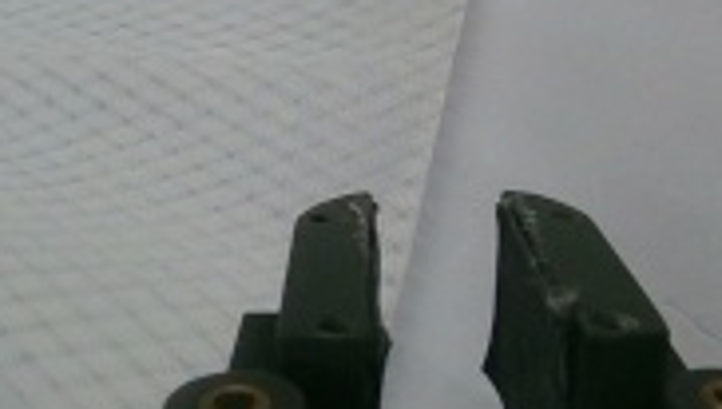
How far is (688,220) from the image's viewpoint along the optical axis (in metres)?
0.157

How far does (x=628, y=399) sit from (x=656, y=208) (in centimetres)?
9.2

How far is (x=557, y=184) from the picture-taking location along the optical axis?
167mm

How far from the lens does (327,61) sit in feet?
0.645

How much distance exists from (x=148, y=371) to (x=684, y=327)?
0.099 m

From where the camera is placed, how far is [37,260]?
185 mm

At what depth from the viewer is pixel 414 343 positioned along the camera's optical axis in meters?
0.156

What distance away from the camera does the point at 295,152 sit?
0.185 meters

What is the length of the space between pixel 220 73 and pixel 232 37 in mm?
11

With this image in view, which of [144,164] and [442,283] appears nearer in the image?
[442,283]

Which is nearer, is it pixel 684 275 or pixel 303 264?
pixel 303 264

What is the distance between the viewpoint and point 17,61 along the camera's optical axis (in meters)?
0.218

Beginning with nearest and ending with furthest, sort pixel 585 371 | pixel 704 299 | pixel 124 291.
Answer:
pixel 585 371, pixel 704 299, pixel 124 291

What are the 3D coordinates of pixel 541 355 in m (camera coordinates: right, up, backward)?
(0.017, -0.014, -0.081)

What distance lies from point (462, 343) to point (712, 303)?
0.044 meters

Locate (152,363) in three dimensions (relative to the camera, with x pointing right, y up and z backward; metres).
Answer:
(-0.040, -0.031, -0.166)

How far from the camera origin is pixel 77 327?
174 mm

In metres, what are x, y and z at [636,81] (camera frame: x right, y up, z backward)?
(0.056, 0.025, -0.175)

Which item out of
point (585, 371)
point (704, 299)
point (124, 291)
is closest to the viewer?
point (585, 371)

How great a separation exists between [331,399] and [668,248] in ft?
0.320

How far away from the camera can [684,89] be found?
0.562 feet

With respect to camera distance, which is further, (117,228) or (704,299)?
(117,228)

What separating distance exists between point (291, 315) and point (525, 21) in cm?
12.7
